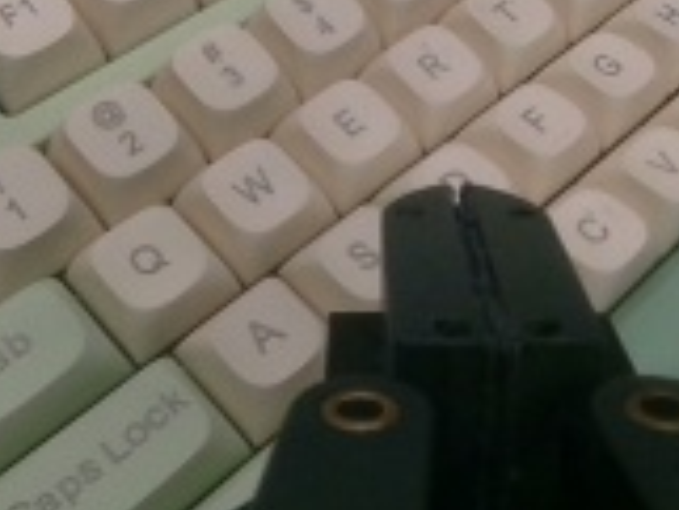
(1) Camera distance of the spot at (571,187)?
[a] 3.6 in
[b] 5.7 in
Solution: b
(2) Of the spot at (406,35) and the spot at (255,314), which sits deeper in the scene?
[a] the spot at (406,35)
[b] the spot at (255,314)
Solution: a
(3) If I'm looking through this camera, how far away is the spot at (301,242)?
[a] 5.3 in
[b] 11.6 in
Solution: a
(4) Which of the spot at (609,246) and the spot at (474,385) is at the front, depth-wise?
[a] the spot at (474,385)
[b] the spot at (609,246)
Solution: a
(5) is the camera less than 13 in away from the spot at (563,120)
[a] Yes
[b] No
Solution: a
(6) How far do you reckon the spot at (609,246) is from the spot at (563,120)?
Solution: 0.9 in.
